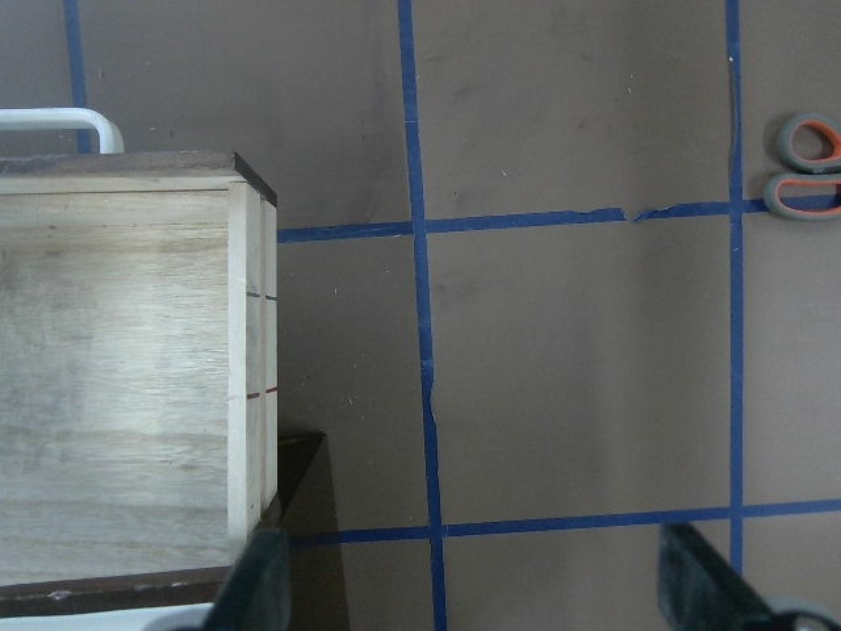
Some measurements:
- you're the gripper. is the scissors near column 816, row 171 less than 80 centimetres from your fingertips? (Y/N)
- Y
